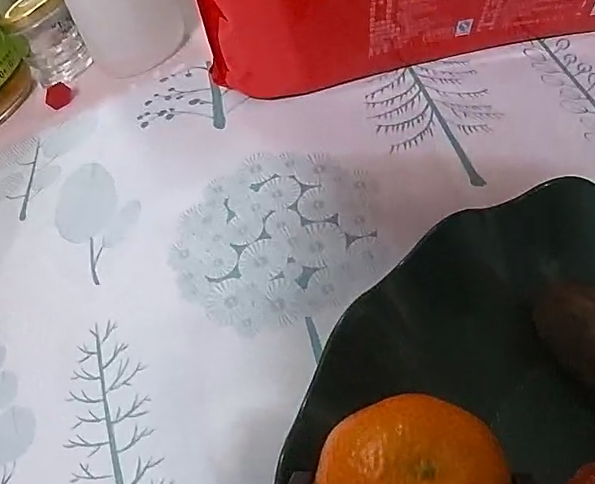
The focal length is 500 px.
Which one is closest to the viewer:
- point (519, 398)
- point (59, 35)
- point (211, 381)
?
point (519, 398)

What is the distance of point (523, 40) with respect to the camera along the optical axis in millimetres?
252

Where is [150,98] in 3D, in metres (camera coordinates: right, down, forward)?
(-0.086, -0.085, 0.274)

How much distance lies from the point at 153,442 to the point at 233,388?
0.117 ft

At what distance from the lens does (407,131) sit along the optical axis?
0.221 meters

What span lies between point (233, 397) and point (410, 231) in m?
0.090

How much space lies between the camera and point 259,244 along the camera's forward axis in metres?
0.199

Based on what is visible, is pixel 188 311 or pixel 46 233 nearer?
pixel 188 311

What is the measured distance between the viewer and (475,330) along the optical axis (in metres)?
0.150

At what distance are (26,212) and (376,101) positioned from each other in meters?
0.189

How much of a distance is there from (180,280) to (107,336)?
0.122 feet

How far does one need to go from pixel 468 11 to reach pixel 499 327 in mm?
161

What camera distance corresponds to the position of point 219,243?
203 mm

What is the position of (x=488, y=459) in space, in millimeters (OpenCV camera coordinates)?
(39, 45, 91)

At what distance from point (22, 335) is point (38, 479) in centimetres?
6.6

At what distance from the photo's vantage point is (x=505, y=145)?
209 millimetres

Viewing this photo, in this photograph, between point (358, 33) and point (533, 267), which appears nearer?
point (533, 267)

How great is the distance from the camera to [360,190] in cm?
20.5

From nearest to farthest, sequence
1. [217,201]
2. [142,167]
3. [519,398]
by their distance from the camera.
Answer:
[519,398] → [217,201] → [142,167]

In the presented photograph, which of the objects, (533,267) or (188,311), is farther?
(188,311)

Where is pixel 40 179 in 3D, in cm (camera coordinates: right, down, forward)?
(-14.7, -4.3, 25.8)

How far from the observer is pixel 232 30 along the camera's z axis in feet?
0.693

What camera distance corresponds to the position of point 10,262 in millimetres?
228
